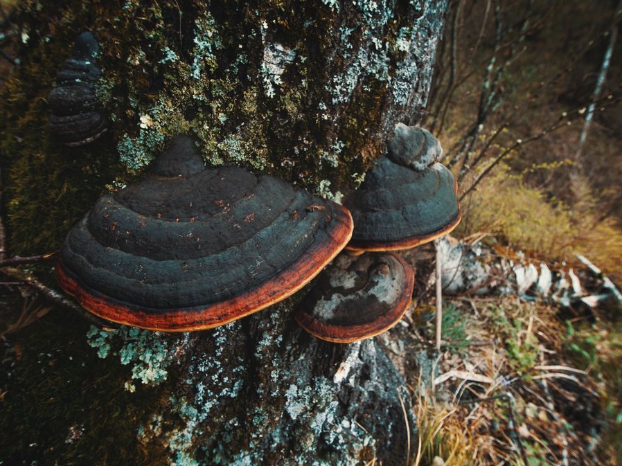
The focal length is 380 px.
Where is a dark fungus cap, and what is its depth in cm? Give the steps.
Position in the image: (197, 245)
Edge pixels: (56, 266), (351, 223)
Size in the image = √((351 − 56)² + (266 − 223)²) = 298 px
Real size ≈ 23.0 cm
Depth = focal length × real size ÷ size in the image = 380 × 23.0 ÷ 298 = 29.3 cm
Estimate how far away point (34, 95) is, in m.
0.393
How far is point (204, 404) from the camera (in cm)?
38.7
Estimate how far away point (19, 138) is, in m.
0.399
